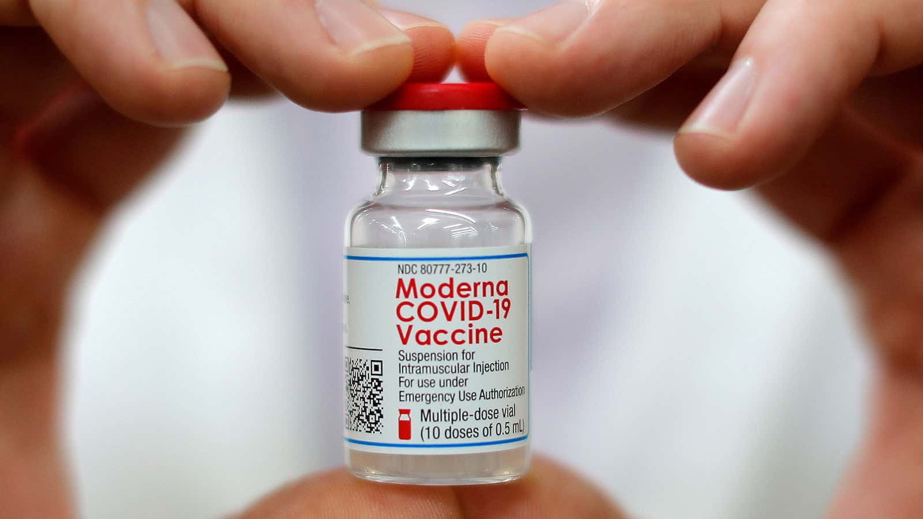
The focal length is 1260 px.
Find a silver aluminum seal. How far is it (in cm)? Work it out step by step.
Pixel: (439, 132)
Opposite edges: (362, 134), (519, 132)
Apparent size = √((519 - 362)² + (134 - 132)²) = 157 px
Physical size ≈ 2.0 cm
Depth = focal length · physical size / apparent size = 1260 · 2.0 / 157 = 16.1 cm
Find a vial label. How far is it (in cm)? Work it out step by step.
Pixel: (436, 350)
Opposite edges: (428, 454), (445, 248)
Apparent size = √((445 - 428)² + (454 - 248)²) = 207 px
Physical size ≈ 2.6 cm
Depth = focal length · physical size / apparent size = 1260 · 2.6 / 207 = 15.8 cm
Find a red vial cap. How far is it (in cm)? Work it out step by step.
Pixel: (447, 97)
Opposite edges: (367, 108), (520, 102)
Apparent size = √((520 - 367)² + (108 - 102)²) = 153 px
Physical size ≈ 2.0 cm
Depth = focal length · physical size / apparent size = 1260 · 2.0 / 153 = 16.5 cm
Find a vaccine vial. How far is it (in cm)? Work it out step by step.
Pixel: (438, 294)
Opposite edges: (435, 482), (443, 83)
Apparent size = √((443 - 435)² + (482 - 83)²) = 399 px
Physical size ≈ 5.1 cm
Depth = focal length · physical size / apparent size = 1260 · 5.1 / 399 = 16.1 cm
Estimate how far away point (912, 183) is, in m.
0.207
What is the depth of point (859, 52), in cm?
16.0
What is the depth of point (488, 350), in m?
0.162
